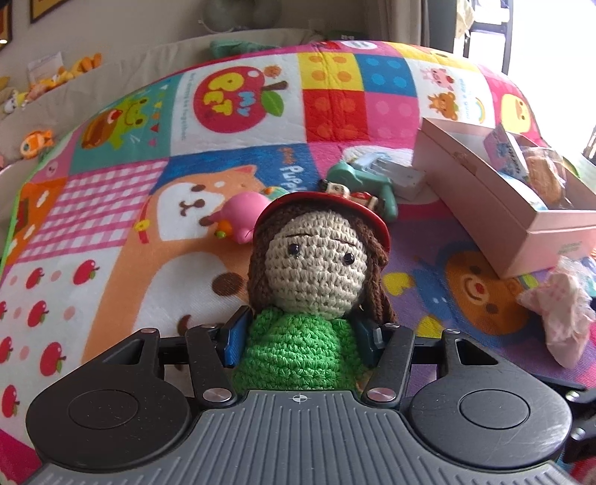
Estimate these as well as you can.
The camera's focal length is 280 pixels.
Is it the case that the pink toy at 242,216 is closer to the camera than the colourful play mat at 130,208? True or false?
True.
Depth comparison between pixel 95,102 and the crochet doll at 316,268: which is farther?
Pixel 95,102.
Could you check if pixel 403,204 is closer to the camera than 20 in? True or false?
True.
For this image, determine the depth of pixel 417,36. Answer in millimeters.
About 620 mm.
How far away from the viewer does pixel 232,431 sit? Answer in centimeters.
About 4.8 cm.
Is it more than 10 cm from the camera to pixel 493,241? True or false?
True.
